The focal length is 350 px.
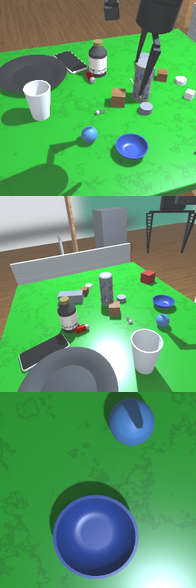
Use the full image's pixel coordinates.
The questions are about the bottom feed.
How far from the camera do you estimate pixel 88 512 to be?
34.9 cm

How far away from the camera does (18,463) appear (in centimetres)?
35.4

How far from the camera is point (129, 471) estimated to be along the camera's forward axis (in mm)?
351

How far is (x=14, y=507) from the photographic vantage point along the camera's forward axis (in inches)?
14.02

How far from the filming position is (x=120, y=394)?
34.8 centimetres

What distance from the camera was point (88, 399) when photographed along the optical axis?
0.35 meters
